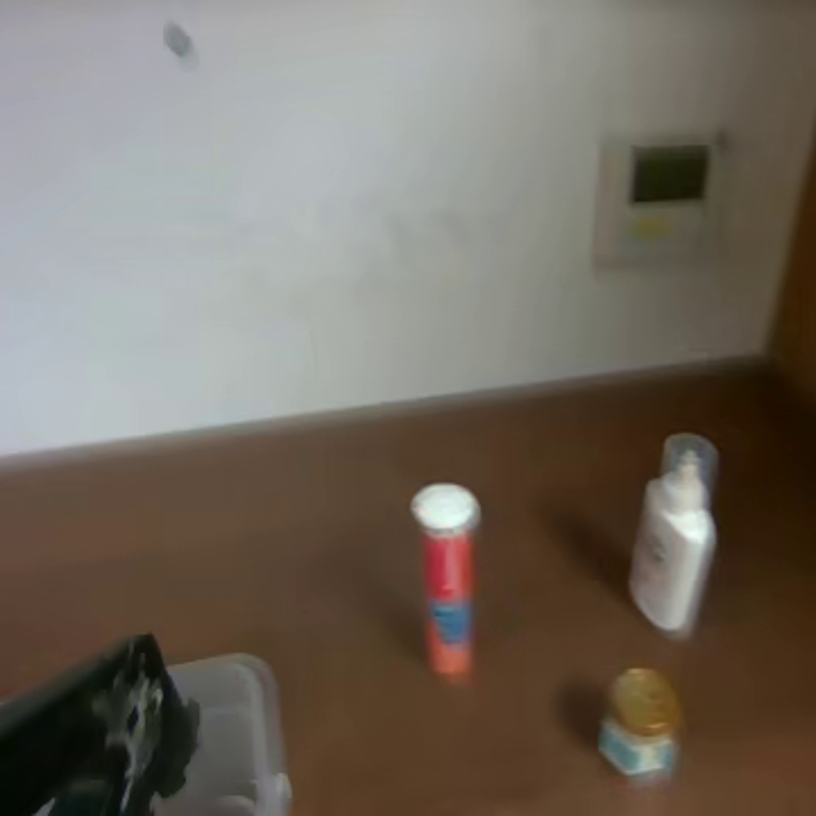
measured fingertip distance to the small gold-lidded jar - 35 cm
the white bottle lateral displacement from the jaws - 10 cm to the right
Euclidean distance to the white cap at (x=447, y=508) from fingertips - 32 cm
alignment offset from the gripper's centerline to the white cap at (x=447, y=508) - 4 cm to the left, 15 cm down
